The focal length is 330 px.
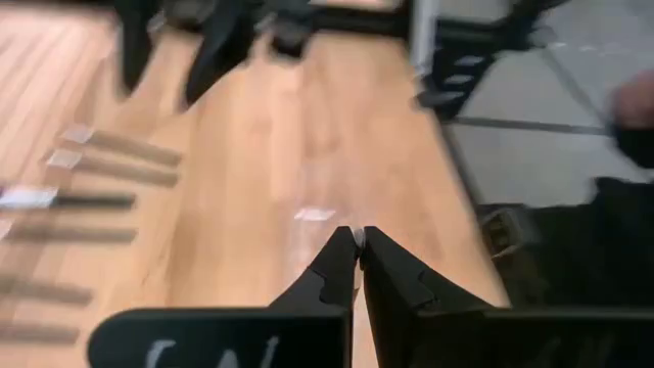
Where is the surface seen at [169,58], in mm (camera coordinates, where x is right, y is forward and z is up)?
(-230, 471, 183)

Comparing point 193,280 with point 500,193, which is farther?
point 500,193

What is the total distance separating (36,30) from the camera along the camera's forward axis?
456 millimetres

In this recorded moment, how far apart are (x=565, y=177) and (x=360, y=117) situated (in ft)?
5.389

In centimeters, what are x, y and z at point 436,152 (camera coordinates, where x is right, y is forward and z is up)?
(14.8, 45.6, 4.7)

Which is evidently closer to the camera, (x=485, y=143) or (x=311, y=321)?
(x=311, y=321)

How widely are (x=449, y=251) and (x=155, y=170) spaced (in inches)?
13.22

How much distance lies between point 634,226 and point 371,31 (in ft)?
1.626

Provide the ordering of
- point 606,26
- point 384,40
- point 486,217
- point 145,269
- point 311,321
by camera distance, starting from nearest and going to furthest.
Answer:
point 311,321
point 145,269
point 486,217
point 384,40
point 606,26

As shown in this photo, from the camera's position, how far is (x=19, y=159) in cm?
34.0

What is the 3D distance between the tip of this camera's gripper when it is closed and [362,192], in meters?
0.286

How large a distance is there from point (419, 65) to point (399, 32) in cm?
9.5

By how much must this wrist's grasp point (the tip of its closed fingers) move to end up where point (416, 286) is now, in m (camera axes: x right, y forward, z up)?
(0.007, -0.044, -0.001)

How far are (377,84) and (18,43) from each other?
0.497 metres

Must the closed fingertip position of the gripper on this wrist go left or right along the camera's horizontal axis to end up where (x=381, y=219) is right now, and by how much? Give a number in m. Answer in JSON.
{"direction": "right", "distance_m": 0.049}

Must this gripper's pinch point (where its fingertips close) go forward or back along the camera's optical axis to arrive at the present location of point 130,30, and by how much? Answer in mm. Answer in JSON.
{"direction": "forward", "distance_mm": 98}

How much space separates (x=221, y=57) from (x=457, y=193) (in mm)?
321

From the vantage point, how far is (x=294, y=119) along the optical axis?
0.445 meters

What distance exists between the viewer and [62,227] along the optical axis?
1.012ft

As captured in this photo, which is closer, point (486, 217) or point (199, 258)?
point (199, 258)

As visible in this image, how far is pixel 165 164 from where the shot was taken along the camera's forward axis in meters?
0.369

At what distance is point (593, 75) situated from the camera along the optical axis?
2.392 meters

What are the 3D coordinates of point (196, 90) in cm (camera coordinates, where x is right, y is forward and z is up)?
(-8.7, 21.6, 6.3)

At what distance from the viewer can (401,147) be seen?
1.472 ft

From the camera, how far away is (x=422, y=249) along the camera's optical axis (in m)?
0.363

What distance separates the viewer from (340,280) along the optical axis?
0.070m

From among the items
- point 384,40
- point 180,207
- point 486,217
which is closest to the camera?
point 180,207
